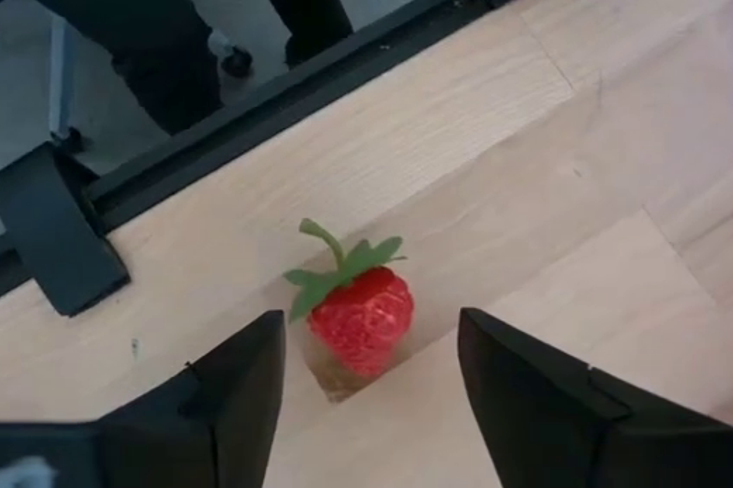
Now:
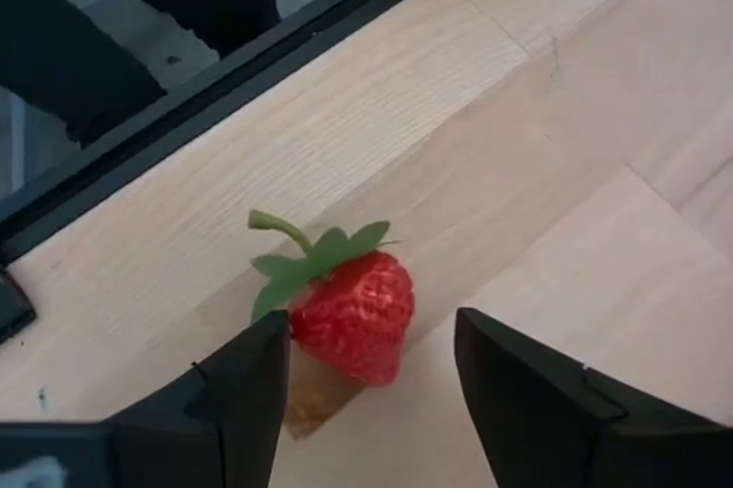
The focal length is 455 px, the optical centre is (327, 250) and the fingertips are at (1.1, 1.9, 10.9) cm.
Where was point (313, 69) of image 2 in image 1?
[381, 83]
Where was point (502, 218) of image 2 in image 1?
[527, 241]
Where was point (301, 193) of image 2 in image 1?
[359, 199]
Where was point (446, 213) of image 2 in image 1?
[480, 230]
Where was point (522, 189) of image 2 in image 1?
[548, 218]
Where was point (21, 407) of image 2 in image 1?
[117, 352]
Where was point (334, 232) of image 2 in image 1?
[364, 244]
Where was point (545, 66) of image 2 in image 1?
[587, 105]
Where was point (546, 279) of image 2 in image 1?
[555, 298]
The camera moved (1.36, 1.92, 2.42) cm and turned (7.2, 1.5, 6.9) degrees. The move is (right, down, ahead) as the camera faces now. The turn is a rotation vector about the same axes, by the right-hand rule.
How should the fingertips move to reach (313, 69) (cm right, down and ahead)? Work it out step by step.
Match in image 1: (381, 83)
Lens distortion: small
Without the rotation = (381, 83) rotated by (-7.2, -1.5, -6.9) degrees = (351, 141)
Disparity in y = 141 - 69 = 72 px
Pixels from centre = 141 - 250 = -109 px
Depth = (focal length · move down - pixels from centre · move ahead) / disparity = (455 · 1.92 - (-109) · 2.42) / 72 = (873.6 - (-263.78)) / 72 = 1137.38 / 72 = 15.8 cm
Right of the camera = (x - centre x) · depth / focal length = (313 - 327) · 15.8 / 455 = -0.5 cm
Down from the camera = (y - centre y) · depth / focal length = (69 - 250) · 15.8 / 455 = -6.3 cm
From the fingertips = (right, down, depth) - fingertips = (-0.5, -6.3, 15.8) - (1.1, 1.9, 10.9) = (-1.6, -8.2, 4.9) cm
Between the fingers? no
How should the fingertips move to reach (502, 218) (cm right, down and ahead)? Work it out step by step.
Match in image 1: (527, 241)
Lens distortion: small
Without the rotation = (527, 241) rotated by (-7.2, -1.5, -6.9) degrees = (514, 275)
Disparity in y = 275 - 218 = 57 px
Pixels from centre = 275 - 250 = 25 px
Depth = (focal length · move down - pixels from centre · move ahead) / disparity = (455 · 1.92 - 25 · 2.42) / 57 = (873.6 - 60.5) / 57 = 813.1 / 57 = 14.3 cm
Right of the camera = (x - centre x) · depth / focal length = (502 - 327) · 14.3 / 455 = 5.5 cm
Down from the camera = (y - centre y) · depth / focal length = (218 - 250) · 14.3 / 455 = -1.0 cm
From the fingertips = (right, down, depth) - fingertips = (5.5, -1.0, 14.3) - (1.1, 1.9, 10.9) = (4.4, -2.9, 3.4) cm
Between the fingers? no
